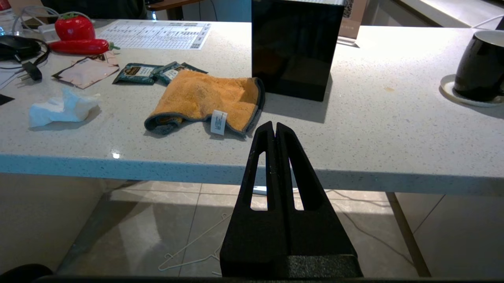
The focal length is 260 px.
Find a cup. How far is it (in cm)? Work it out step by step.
Location: (478, 65)
Endpoints: (478, 31), (478, 101)
Size in pixels = 101 - 31 = 70 px
Actual size ~ 11.6 cm
Depth = focal length * actual size / size in pixels = 260 * 11.6 / 70 = 43.1 cm
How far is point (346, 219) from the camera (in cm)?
126.9
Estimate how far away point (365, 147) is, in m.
0.35
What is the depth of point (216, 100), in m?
0.38
